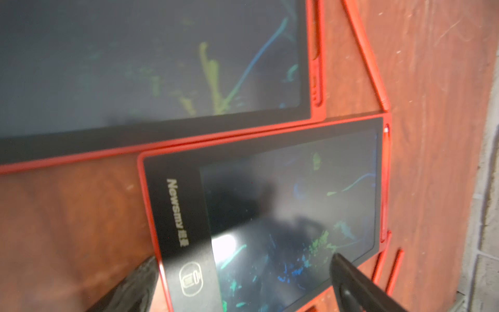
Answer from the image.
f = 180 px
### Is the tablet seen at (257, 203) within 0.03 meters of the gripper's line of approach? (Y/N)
Y

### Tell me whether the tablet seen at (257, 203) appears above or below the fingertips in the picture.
above

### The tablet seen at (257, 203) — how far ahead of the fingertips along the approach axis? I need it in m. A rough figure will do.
0.03

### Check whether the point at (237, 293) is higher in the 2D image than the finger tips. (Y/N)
N

